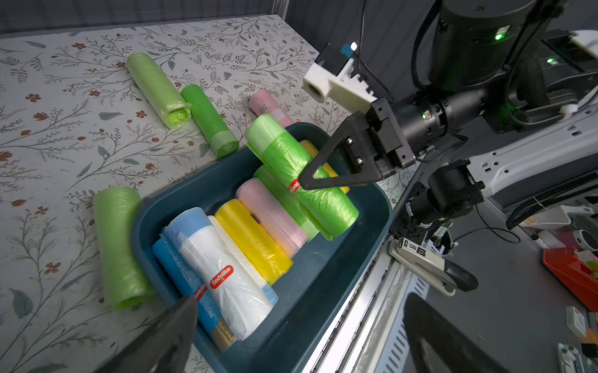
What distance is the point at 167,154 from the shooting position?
0.361 meters

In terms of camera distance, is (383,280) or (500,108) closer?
(500,108)

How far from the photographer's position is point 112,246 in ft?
0.769

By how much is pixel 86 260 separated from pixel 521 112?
49.2 cm

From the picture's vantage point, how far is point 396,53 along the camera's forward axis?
638 mm

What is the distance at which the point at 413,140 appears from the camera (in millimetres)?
207

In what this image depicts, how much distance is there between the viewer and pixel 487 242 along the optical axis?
21.43 inches

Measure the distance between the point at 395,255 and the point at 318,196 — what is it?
27.4 cm

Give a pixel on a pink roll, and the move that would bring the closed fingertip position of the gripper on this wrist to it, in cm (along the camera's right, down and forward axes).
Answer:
(272, 213), offset (-4.0, -1.1, 22.0)

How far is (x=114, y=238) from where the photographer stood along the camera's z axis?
0.238 meters

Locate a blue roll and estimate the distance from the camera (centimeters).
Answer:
(176, 265), 24.5 centimeters

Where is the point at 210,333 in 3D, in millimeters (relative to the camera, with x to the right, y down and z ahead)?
(-99, 155, 234)

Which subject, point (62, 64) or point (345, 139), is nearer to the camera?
point (345, 139)

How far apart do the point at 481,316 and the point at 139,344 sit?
0.582m

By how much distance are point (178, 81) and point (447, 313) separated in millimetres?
696

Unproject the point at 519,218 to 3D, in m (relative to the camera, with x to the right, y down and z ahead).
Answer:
(0.624, 0.088, 0.591)

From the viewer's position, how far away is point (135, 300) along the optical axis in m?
0.245

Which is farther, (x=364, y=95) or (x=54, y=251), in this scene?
(x=54, y=251)

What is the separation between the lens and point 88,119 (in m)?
0.342
